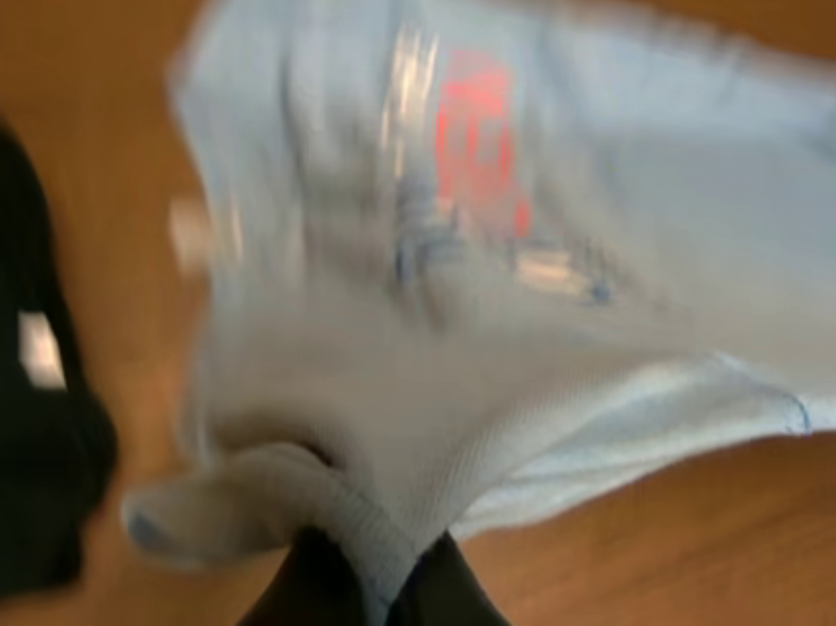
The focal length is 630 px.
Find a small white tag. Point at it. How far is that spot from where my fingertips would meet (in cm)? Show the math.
Where the fingertips would meet: pixel (372, 501), depth ≈ 9.5 cm
Small white tag: pixel (37, 343), depth ≈ 32.5 cm
Ahead = object depth − fingertip depth = 32.5 − 9.5 = 23.0 cm
Right of the fingertips ≈ -17.6 cm
Down from the fingertips ≈ 0.0 cm
Total distance = √(ahead² + right² + down²) = √(23.0² + (-17.6)² + 0.0²) = 29.0 cm
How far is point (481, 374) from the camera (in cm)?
41.7
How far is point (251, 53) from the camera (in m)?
0.471
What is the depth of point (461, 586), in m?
0.061
